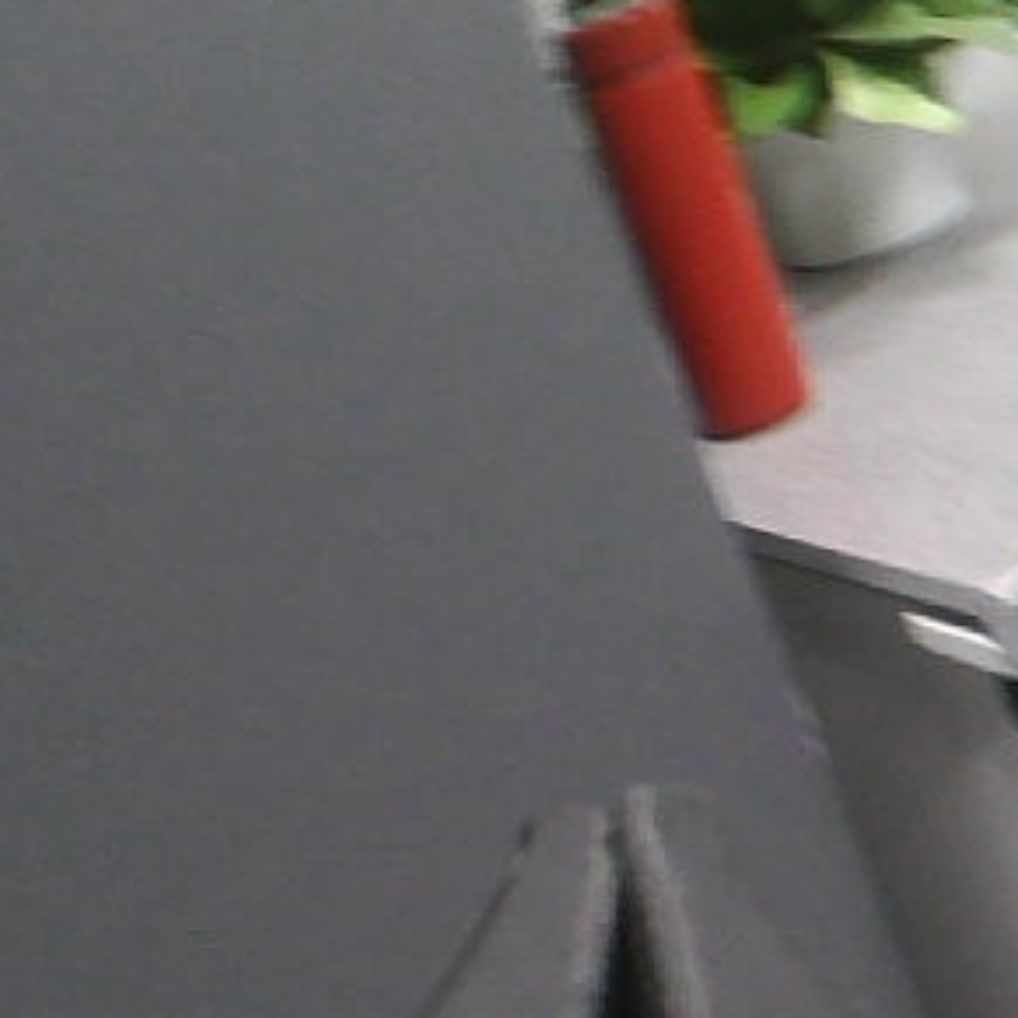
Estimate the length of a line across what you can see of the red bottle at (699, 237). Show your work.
Actual span ≈ 25.0 cm
Edge pixels: (617, 9), (767, 423)
Span in pixels = √((767 − 617)² + (423 − 9)²) = 440 px
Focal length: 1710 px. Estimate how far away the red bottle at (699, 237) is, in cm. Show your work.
Distance from the camera = focal length × actual span ÷ span in pixels = 1710 × 25.0 ÷ 440 = 97.2 cm
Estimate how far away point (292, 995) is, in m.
0.544
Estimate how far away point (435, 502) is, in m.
0.568
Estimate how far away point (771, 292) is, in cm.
97.3
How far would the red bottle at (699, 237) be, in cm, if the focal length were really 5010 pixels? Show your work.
Distance from the camera = focal length × actual span ÷ span in pixels = 5010 × 25.0 ÷ 440 = 284.7 cm
